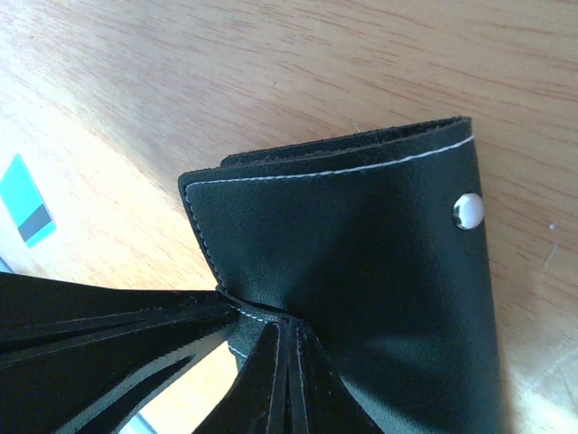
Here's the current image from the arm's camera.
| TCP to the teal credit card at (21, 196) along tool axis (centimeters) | 15.9 |
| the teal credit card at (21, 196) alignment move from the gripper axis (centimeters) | left: 19.2; down: 2.6 |
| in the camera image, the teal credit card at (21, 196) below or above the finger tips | above |
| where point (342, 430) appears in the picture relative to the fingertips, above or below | below |
